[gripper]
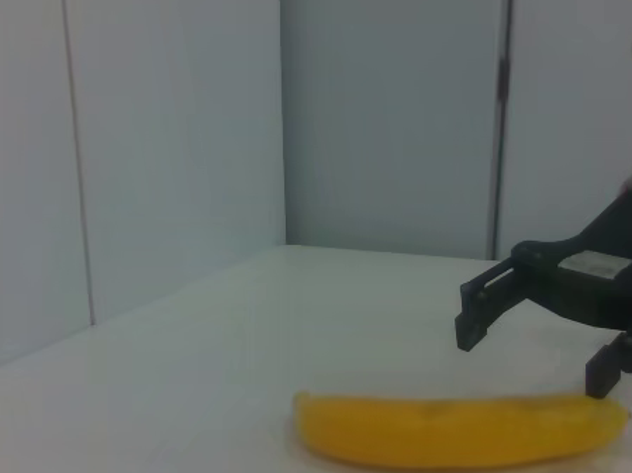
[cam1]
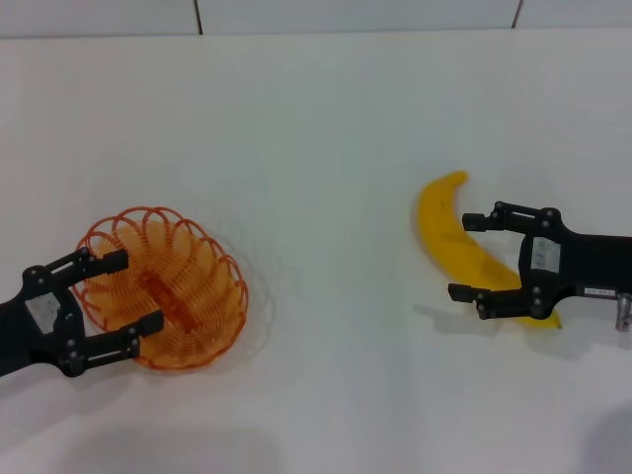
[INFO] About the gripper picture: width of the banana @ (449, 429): 38 mm
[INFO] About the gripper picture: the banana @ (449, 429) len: 181 mm
